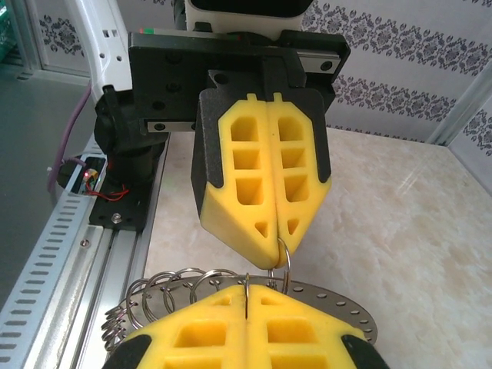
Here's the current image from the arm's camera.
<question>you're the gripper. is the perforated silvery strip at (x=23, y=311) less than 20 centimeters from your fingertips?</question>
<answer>Nope.</answer>
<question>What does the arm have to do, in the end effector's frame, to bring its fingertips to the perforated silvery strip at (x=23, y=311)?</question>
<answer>22.8 centimeters left, 17.5 centimeters down and 15.3 centimeters forward.</answer>
